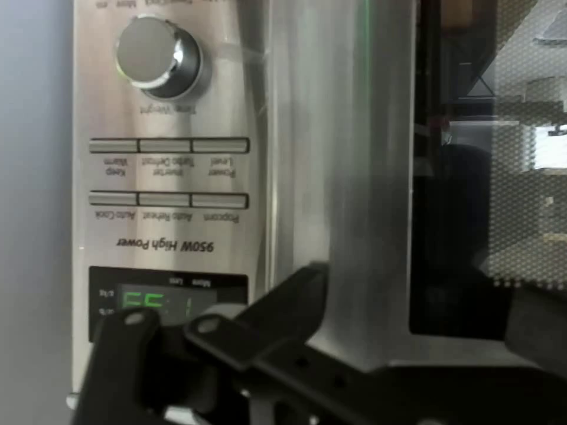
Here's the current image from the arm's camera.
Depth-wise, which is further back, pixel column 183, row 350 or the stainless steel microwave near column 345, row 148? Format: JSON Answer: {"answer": "stainless steel microwave near column 345, row 148"}
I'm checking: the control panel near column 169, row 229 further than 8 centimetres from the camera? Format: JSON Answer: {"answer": true}
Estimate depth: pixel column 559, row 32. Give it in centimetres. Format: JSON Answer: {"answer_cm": 13.5}
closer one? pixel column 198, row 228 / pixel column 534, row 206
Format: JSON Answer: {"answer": "pixel column 534, row 206"}
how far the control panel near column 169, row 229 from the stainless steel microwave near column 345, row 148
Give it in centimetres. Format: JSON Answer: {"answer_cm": 7.5}
